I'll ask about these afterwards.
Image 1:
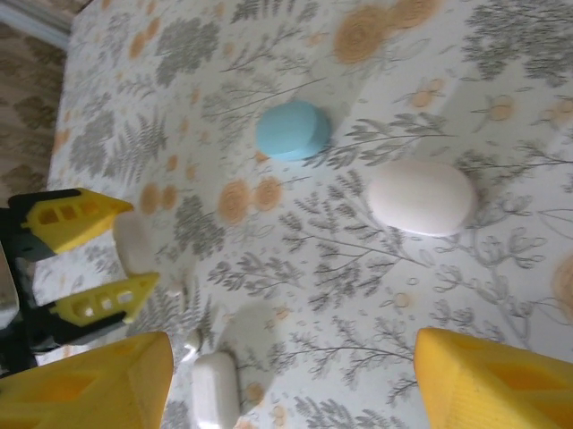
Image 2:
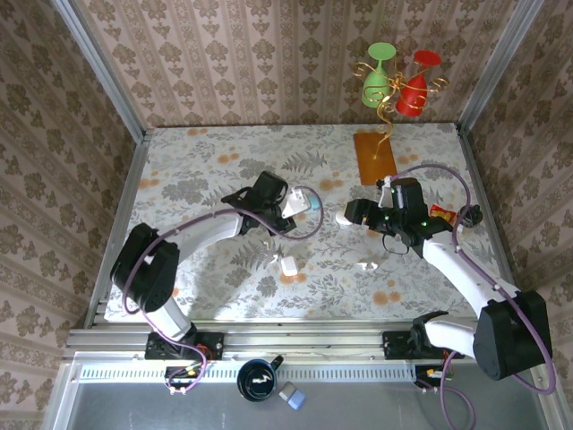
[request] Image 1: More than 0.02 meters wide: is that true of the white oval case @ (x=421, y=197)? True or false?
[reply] true
